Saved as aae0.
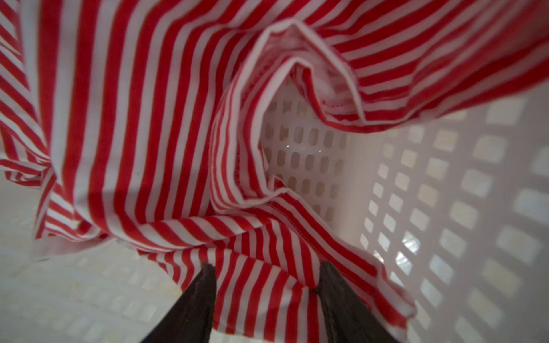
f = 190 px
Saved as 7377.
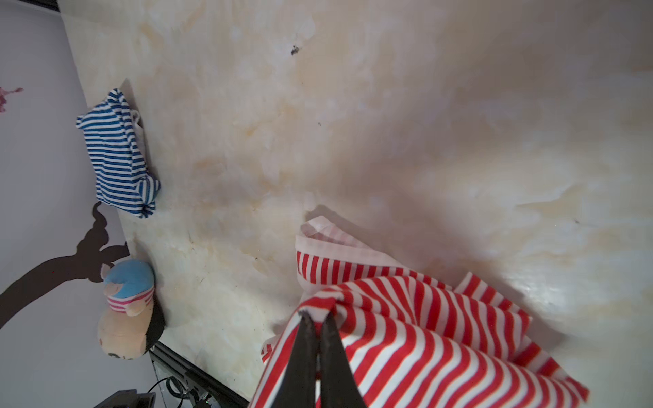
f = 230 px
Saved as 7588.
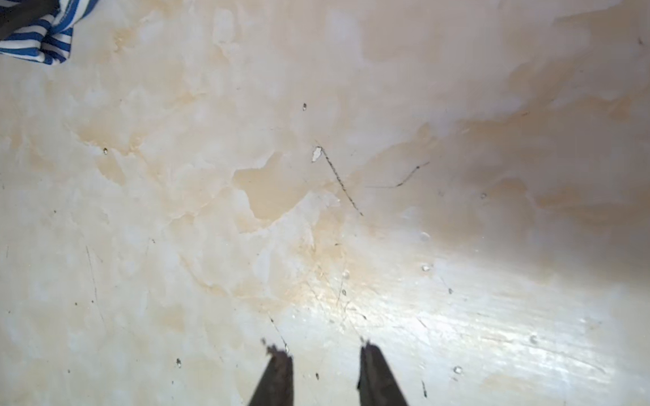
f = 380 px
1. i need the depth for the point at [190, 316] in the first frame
6.6 centimeters
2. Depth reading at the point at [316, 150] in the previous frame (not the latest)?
19.6 centimeters
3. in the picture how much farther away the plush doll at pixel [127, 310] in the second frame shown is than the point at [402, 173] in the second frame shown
24.6 centimeters
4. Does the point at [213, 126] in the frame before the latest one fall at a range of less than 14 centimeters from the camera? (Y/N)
N
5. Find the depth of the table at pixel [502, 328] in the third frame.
15.1 centimeters
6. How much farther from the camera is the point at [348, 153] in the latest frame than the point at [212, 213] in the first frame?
3.4 centimeters
